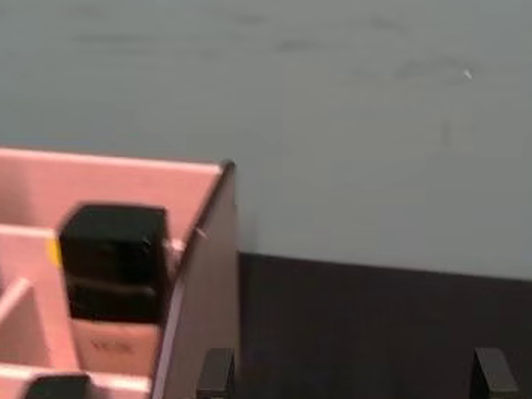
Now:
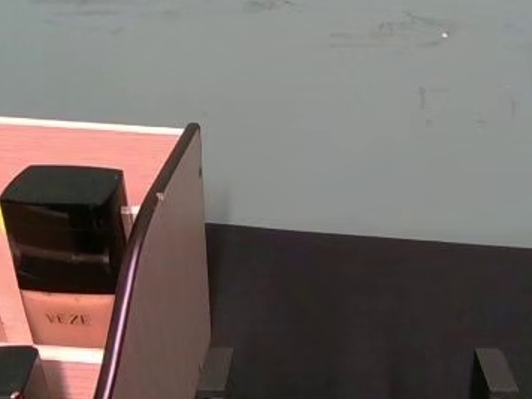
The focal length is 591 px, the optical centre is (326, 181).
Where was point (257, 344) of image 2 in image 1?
[284, 371]
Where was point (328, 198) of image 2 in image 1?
[351, 228]
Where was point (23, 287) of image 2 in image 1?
[73, 316]
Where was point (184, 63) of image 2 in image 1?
[215, 99]
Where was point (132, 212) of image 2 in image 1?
[173, 246]
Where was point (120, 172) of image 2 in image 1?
[164, 209]
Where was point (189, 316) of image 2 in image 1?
[221, 344]
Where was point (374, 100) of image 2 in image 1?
[396, 135]
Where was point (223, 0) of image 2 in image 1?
[253, 41]
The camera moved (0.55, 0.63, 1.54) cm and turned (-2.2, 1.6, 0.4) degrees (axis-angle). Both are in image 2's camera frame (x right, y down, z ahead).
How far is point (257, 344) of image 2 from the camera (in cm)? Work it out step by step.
Match in image 1: (284, 371)
Lens distortion: small
Corrected for the turn = (284, 371) rotated by (2.2, -1.6, -0.4) degrees = (269, 347)
Shift in x = 269 - 257 = 12 px
Pixels from centre = 269 - 326 = -57 px
Depth = (focal length * move right - pixels from centre * move ahead) / shift = (591 * 0.55 - (-57) * 1.54) / 12 = (325.05 - (-87.78)) / 12 = 412.83 / 12 = 34.4 cm
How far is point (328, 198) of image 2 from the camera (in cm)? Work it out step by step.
Match in image 1: (351, 228)
Lens distortion: small
Corrected for the turn = (351, 228) rotated by (2.2, -1.6, -0.4) degrees = (335, 205)
Shift in x = 335 - 328 = 7 px, too small to triangulate
Estimated depth ~ 44.8 cm
